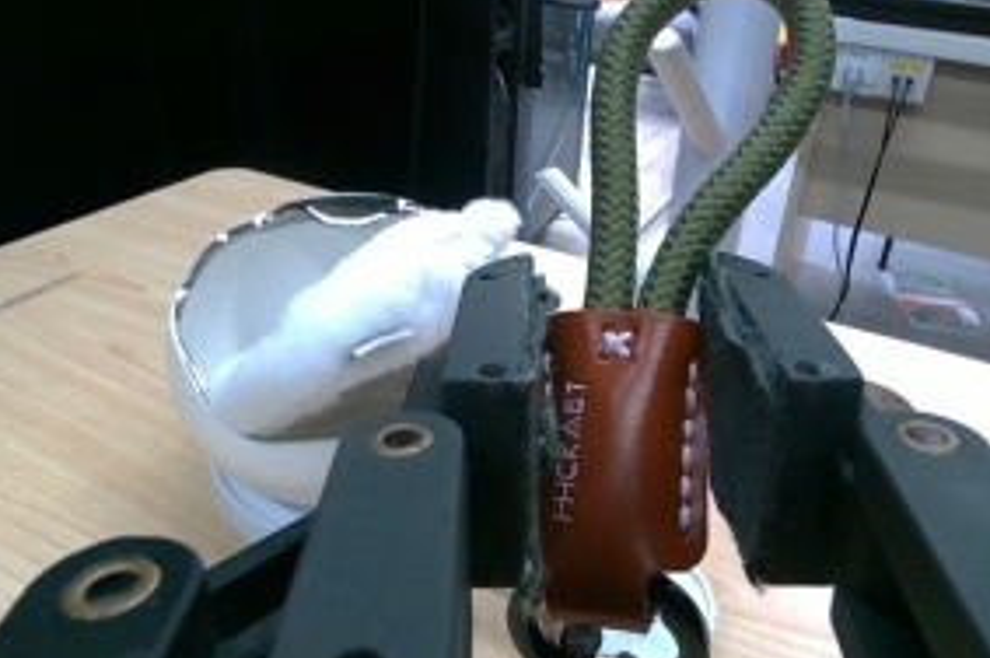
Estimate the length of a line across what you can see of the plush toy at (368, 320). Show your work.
Real span ≈ 13.0 cm
Edge pixels: (229, 423), (516, 211)
Apparent span = √((516 - 229)² + (423 - 211)²) = 357 px
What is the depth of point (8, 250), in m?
0.503
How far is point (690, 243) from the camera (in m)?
0.097
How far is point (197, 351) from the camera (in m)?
0.290
